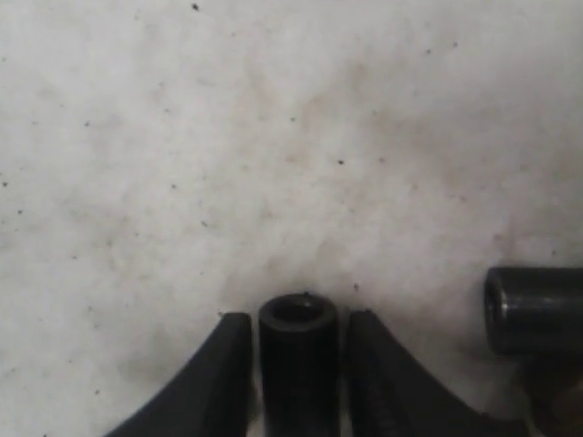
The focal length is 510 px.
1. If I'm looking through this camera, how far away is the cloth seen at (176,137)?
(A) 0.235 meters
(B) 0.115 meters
(B)
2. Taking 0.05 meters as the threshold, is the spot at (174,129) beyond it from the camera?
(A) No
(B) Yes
(B)
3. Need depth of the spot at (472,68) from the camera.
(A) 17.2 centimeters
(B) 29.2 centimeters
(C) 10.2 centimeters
(C)
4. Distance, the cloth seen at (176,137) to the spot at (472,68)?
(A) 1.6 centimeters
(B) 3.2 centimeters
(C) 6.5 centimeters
(C)
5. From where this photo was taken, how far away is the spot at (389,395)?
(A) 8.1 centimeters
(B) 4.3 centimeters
(A)
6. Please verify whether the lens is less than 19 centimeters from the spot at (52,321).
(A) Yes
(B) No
(A)
